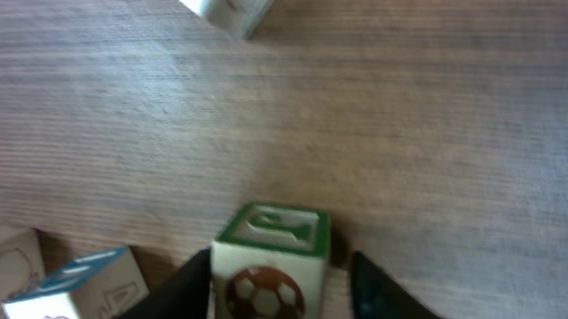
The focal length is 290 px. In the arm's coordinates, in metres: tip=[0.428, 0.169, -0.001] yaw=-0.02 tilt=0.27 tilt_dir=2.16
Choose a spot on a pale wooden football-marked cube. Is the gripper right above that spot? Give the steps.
Pale wooden football-marked cube: at (271, 246)
Spot straight below the gripper: (280, 264)
Offset right in the picture ≈ 0.001 m
Offset up in the picture ≈ 0.015 m
Picture right, in the arm's axes = (cos(yaw), sin(yaw)) = (cos(-0.02), sin(-0.02)) = (1.000, -0.020)
Picture up, in the arm's axes = (-sin(yaw), cos(yaw)) = (0.020, 1.000)
Move = offset right × picture right + offset up × picture up = 0.001 × (1.000, -0.020) + 0.015 × (0.020, 1.000) = (0.001, 0.015) m
New position = tip + move = (0.428, 0.169) + (0.001, 0.015) = (0.429, 0.184) m
Length of the move = √(0.001² + 0.015²) = 0.015 m
Lined up (within 0.02 m)? 0.015 < 0.02, so yes
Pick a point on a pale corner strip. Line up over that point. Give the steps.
Pale corner strip: at (235, 16)
Spot straight below the gripper: (280, 264)
Offset right in the picture ≈ -0.010 m
Offset up in the picture ≈ 0.074 m
Picture right, in the arm's axes = (cos(yaw), sin(yaw)) = (cos(-0.02), sin(-0.02)) = (1.000, -0.020)
Picture up, in the arm's axes = (-sin(yaw), cos(yaw)) = (0.020, 1.000)
Move = offset right × picture right + offset up × picture up = -0.010 × (1.000, -0.020) + 0.074 × (0.020, 1.000) = (-0.009, 0.074) m
New position = tip + move = (0.428, 0.169) + (-0.009, 0.074) = (0.419, 0.243) m
Length of the move = √((-0.009)² + 0.074²) = 0.075 m
Lined up to begin with (within 0.02 m)? 0.075 ≥ 0.02, so no
